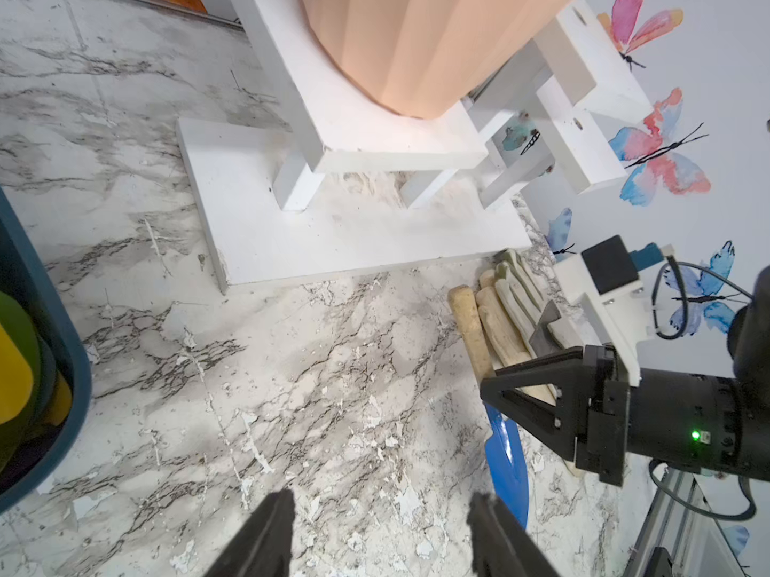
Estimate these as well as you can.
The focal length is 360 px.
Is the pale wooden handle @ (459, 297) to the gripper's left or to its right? Right, judging by the image.
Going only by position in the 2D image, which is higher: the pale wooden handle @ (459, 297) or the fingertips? In the 2D image, the pale wooden handle @ (459, 297) appears higher than the fingertips.
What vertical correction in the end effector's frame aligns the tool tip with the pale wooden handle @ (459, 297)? You'd move 9.7 cm down.
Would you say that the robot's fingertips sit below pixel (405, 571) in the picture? No.
